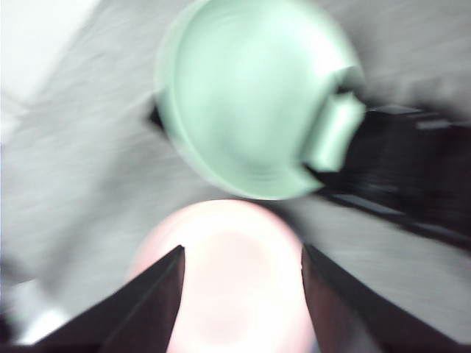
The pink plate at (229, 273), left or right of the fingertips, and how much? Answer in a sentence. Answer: That's 1.4 centimeters to the left.
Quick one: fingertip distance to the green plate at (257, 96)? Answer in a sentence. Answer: It measures 23.6 centimeters.
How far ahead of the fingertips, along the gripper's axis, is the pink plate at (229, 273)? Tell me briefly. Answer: Still 19.3 centimeters.
